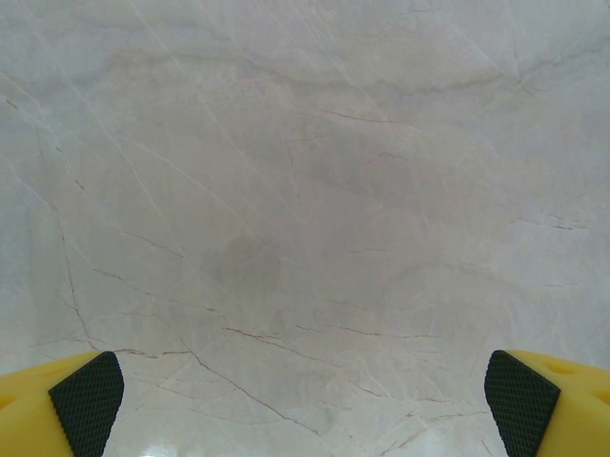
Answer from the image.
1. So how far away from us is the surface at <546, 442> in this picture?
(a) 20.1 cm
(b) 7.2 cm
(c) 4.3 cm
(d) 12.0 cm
(b)
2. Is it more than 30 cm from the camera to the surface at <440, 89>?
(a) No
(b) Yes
(a)
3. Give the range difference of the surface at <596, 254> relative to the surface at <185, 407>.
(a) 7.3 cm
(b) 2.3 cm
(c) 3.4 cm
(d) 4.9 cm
(c)
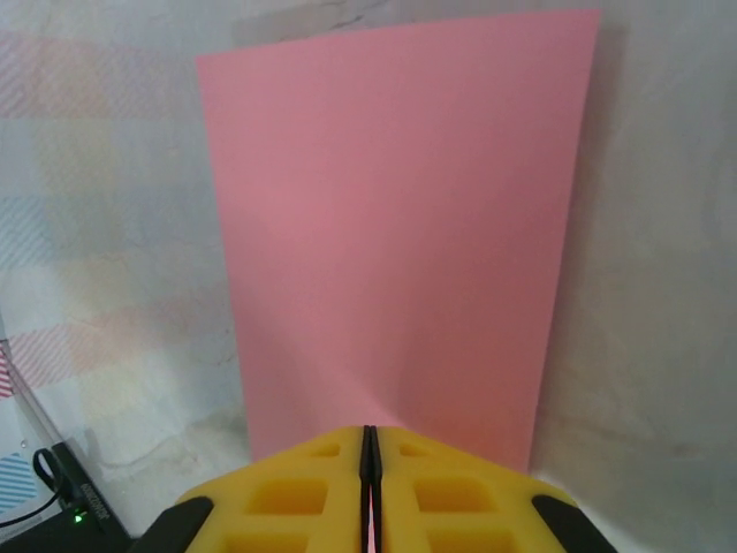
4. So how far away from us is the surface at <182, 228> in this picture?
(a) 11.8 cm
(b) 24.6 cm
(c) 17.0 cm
(c)
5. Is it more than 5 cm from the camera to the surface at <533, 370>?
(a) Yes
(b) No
(a)
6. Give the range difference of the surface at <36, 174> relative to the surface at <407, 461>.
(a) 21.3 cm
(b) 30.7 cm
(a)
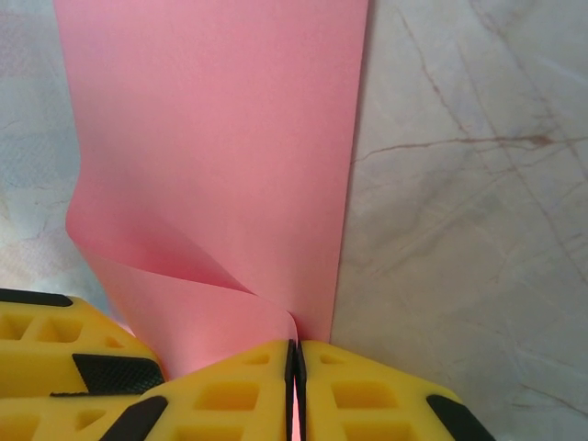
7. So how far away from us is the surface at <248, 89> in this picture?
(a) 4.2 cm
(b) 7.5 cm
(b)
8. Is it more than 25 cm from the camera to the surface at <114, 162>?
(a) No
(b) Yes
(a)
